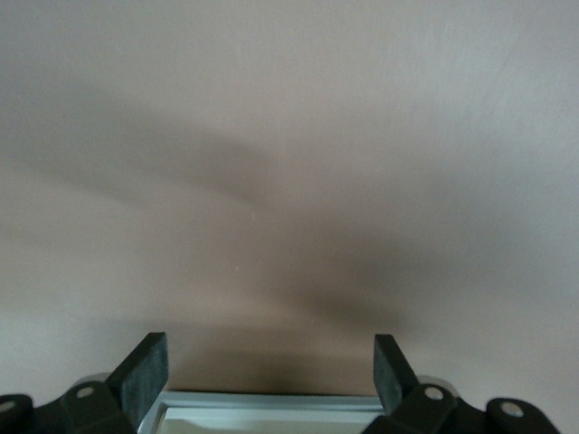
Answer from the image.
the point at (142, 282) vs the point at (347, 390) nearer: point at (142, 282)
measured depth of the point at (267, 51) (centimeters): 23.5
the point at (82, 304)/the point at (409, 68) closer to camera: point at (409, 68)
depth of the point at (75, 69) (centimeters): 24.0
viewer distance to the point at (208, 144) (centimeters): 26.5
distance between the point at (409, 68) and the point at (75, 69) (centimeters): 23.0
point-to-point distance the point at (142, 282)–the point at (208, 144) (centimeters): 15.3
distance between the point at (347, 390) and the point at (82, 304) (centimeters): 30.0
